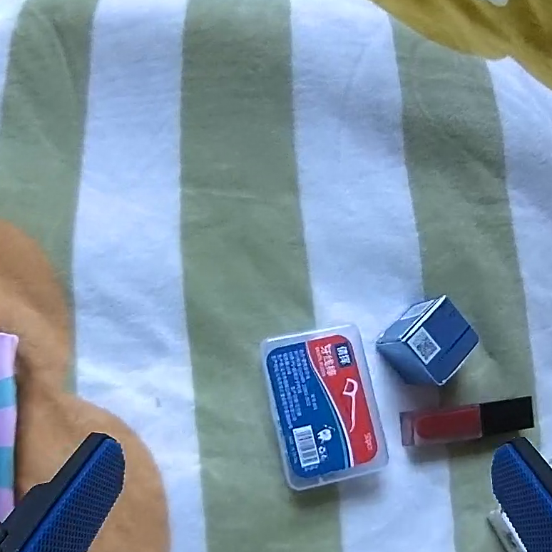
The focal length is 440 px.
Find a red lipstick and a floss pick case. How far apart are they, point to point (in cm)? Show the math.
Red lipstick: at (467, 422), depth ~ 22.8 cm
Floss pick case: at (324, 406), depth ~ 20.7 cm
Offset in the image plane ~ 8.2 cm
Depth offset = 22.8 - 20.7 = 2.1 cm
Total distance = sqrt(offset in the image plane**2 + depth offset**2) = sqrt(8.2**2 + 2.1**2) = 8.5 cm
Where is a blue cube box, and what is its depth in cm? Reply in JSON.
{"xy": [428, 340], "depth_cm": 21.7}
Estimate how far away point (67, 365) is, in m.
0.213
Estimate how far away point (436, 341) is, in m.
0.218
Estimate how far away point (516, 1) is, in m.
0.289
